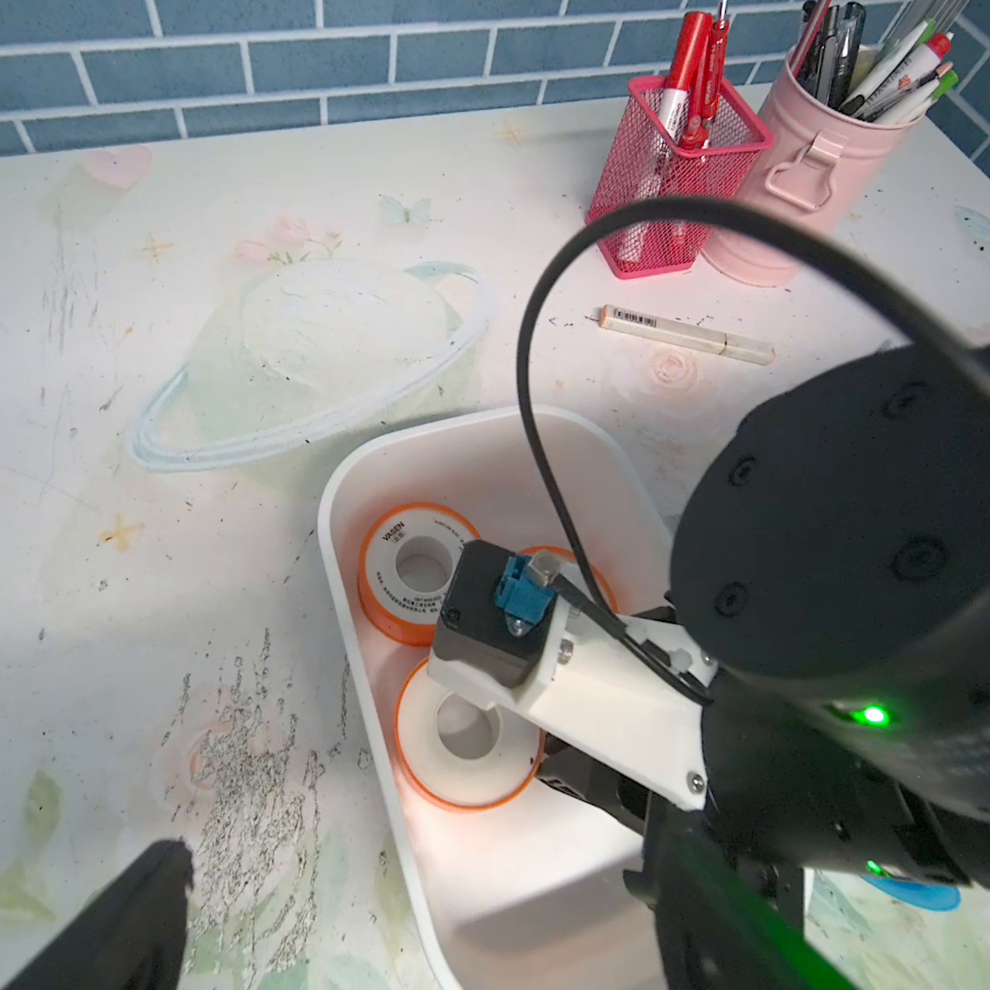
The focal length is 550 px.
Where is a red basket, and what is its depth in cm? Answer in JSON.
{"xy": [648, 167], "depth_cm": 38.9}
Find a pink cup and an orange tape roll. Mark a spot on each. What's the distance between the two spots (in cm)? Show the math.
Pink cup: at (808, 176), depth ≈ 37.3 cm
Orange tape roll: at (417, 538), depth ≈ 30.5 cm
Difference in the image plane ≈ 34.7 cm
Depth difference = 37.3 − 30.5 = 6.8 cm
Straight-line distance = √(difference in the image plane² + depth difference²) = √(34.7² + 6.8²) = 35.4 cm
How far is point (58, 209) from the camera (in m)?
0.422
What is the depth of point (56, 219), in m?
0.417
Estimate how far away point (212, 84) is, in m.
0.466
